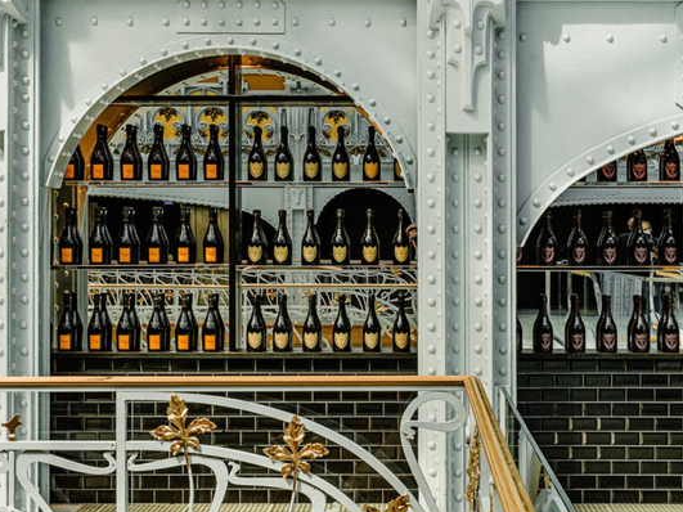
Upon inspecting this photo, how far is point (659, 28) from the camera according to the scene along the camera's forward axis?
5375mm

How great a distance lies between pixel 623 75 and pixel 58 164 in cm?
289

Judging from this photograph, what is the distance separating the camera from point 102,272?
6.00 metres

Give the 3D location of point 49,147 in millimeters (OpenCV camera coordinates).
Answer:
(-1480, -552, 5454)

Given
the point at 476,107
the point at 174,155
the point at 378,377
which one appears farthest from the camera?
the point at 174,155

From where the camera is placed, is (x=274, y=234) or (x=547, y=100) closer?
(x=547, y=100)

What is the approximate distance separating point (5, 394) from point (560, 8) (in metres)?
3.34

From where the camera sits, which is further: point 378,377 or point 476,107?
point 476,107

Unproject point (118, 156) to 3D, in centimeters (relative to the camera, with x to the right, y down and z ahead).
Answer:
(-130, -59, 631)

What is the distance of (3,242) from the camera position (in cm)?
536

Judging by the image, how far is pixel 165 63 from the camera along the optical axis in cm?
542

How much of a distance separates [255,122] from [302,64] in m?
0.93

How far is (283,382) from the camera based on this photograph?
3296 millimetres

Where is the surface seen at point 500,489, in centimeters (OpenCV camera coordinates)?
(32, 47, 219)

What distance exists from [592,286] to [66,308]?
2.97 meters

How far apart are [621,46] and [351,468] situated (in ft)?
8.66

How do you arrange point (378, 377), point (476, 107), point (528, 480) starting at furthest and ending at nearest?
1. point (476, 107)
2. point (378, 377)
3. point (528, 480)

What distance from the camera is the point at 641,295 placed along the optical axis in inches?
239

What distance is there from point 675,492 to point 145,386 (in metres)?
3.59

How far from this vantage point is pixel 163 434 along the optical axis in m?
3.21

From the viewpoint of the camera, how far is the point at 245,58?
597 centimetres

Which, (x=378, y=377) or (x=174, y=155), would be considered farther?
(x=174, y=155)

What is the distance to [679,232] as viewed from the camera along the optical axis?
252 inches
